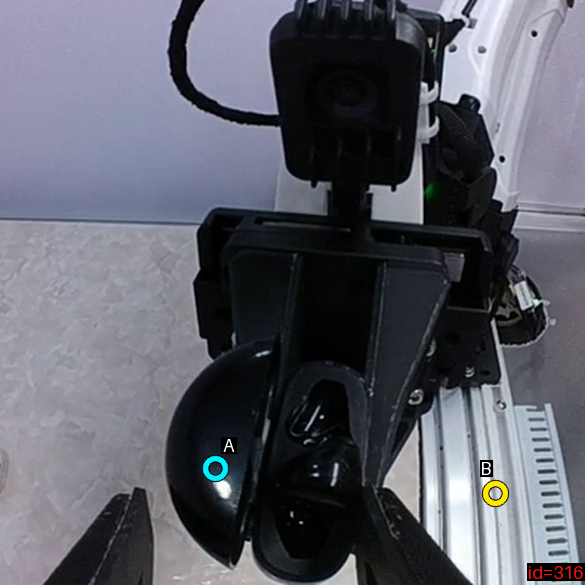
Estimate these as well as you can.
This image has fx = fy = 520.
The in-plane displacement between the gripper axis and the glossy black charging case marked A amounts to 6 mm to the left and 16 mm up.
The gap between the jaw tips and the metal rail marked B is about 360 mm.
